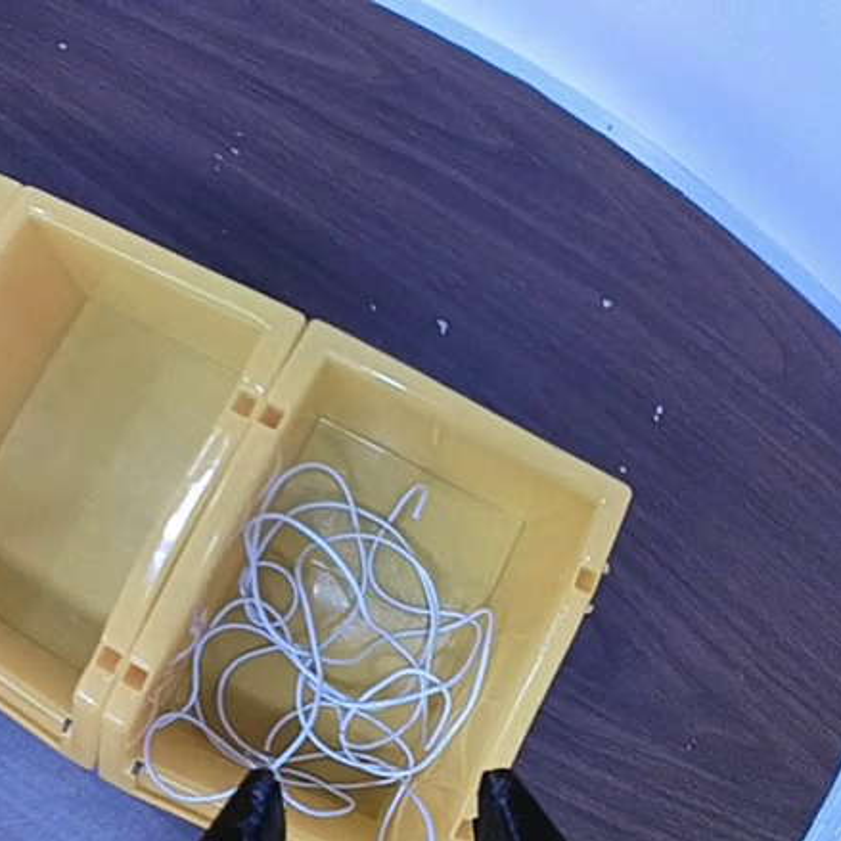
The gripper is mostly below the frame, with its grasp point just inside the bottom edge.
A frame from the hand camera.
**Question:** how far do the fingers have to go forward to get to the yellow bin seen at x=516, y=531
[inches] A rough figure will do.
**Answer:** 7

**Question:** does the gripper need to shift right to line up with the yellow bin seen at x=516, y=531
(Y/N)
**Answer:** Y.

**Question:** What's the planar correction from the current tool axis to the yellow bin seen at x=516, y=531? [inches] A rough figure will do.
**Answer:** right: 2 / down: 2

